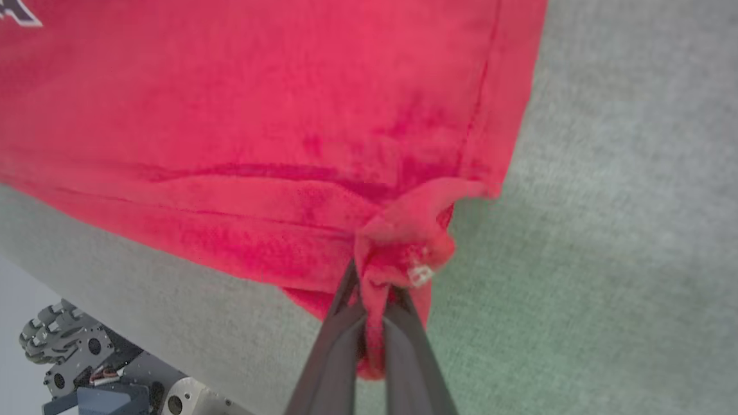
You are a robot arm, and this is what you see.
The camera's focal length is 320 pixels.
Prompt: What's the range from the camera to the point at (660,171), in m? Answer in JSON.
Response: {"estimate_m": 0.104}

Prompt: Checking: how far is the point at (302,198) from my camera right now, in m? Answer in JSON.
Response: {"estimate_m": 0.128}

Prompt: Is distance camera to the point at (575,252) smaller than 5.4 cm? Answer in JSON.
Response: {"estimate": false}

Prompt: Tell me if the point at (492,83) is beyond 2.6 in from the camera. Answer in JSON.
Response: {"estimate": true}

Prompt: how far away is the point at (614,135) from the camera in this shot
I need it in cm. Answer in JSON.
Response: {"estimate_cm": 10.7}

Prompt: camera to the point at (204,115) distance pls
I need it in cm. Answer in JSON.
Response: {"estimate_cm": 14.2}

